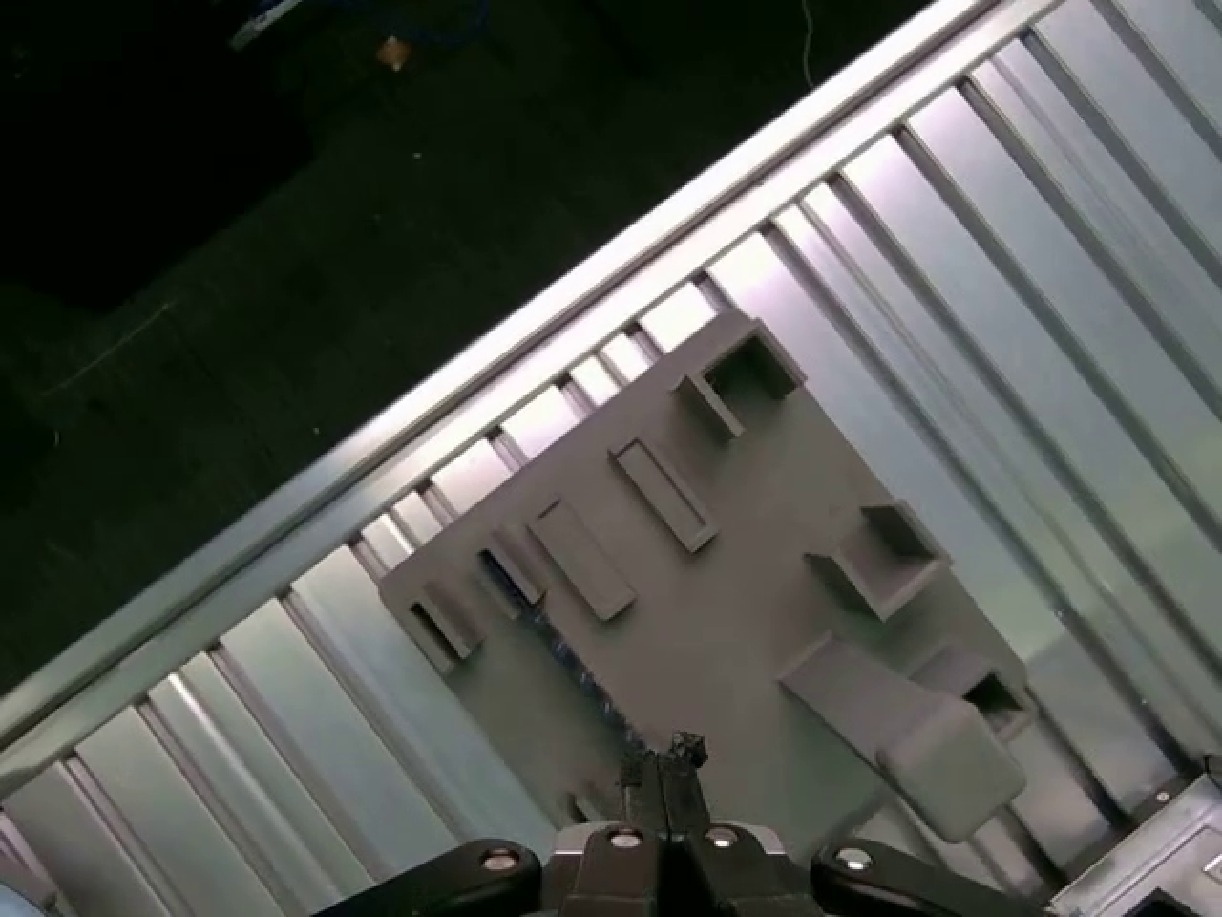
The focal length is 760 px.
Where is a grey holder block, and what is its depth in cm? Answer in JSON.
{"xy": [927, 740], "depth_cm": 19.9}
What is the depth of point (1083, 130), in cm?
35.8
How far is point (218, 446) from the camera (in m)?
1.150
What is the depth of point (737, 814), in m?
0.332
